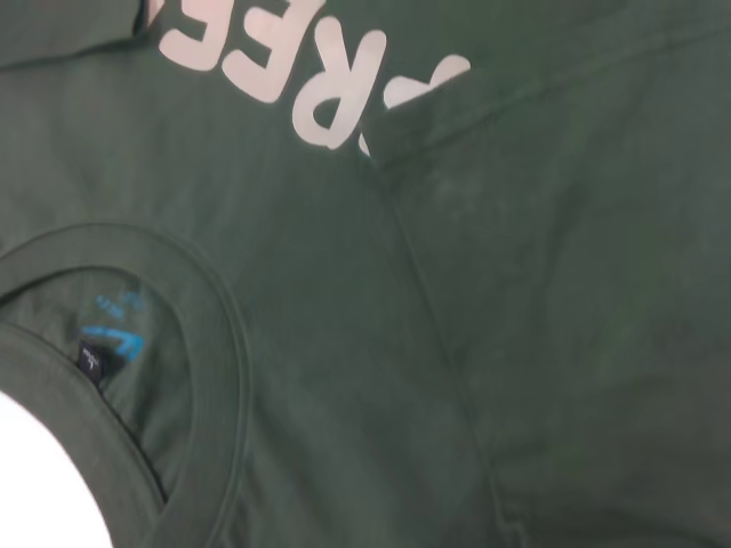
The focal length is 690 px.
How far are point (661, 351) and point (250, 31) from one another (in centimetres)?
21.9

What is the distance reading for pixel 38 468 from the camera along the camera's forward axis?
29.1 centimetres

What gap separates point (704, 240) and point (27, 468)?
0.276 m

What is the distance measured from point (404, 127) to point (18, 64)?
0.219m

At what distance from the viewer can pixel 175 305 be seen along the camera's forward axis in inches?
11.41

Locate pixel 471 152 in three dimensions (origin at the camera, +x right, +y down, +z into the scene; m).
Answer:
(0.038, -0.047, 0.263)

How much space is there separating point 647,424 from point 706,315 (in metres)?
0.039

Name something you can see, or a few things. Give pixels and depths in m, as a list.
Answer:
- collar (195,344): 0.281 m

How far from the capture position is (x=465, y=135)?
0.265 meters

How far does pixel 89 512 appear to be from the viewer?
277 millimetres

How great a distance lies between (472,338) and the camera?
0.245 metres

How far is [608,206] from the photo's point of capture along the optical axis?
0.241 m

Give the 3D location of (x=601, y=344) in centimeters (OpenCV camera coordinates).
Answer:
(7.6, 2.2, 23.1)

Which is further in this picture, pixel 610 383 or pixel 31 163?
pixel 31 163

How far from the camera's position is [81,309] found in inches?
12.05

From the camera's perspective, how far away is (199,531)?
26.0 cm

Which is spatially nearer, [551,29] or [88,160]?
[551,29]

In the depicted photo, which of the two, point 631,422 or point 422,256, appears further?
point 422,256
